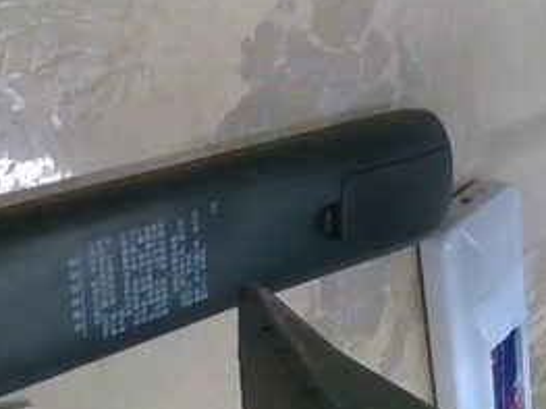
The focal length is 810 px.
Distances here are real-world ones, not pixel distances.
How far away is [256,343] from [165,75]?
0.115 m

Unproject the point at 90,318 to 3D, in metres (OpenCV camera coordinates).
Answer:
(-0.047, 0.030, 0.206)

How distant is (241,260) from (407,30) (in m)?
0.109

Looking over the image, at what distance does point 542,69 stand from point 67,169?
227 millimetres

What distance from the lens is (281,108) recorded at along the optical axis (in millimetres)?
258

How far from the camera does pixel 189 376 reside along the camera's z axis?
258mm

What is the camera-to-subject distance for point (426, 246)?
31.9 cm

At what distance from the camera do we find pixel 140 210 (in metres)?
0.211

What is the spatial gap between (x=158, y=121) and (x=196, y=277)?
0.148 feet

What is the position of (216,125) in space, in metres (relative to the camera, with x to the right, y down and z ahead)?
(-0.017, -0.024, 0.242)

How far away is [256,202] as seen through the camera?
239mm

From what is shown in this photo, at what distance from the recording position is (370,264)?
30.9 centimetres

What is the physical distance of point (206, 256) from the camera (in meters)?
0.229

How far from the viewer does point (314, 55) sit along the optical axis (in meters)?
0.263

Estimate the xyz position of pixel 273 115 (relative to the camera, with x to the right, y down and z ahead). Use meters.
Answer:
(-0.001, -0.028, 0.256)

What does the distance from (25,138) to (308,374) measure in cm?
12.3

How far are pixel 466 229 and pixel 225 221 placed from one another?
11.6 cm

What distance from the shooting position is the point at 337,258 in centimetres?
26.6
